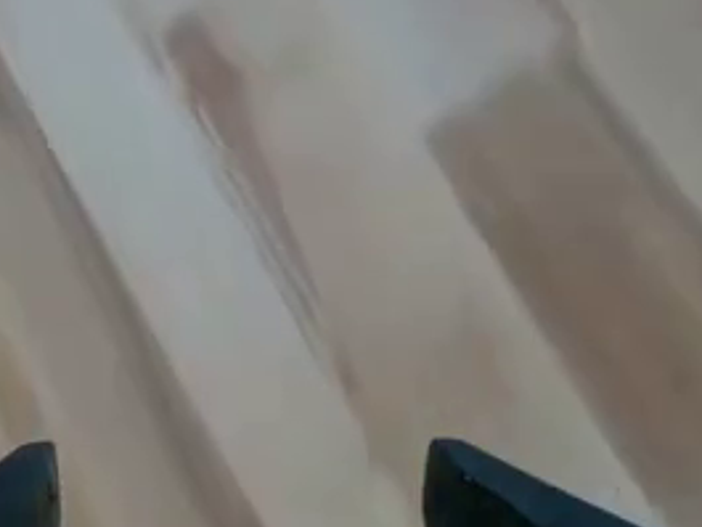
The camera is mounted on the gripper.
The camera sees the surface at (613, 297) at a depth of 219 millimeters.
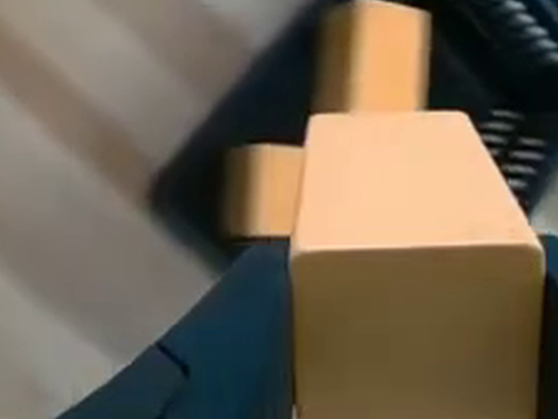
The camera sees the surface at (534, 137) at a depth of 306 millimeters.
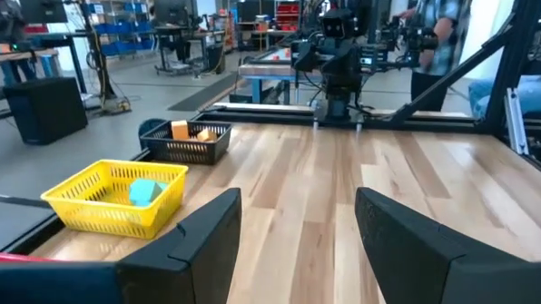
The camera sees the surface at (480, 132) at a depth of 676 millimeters.
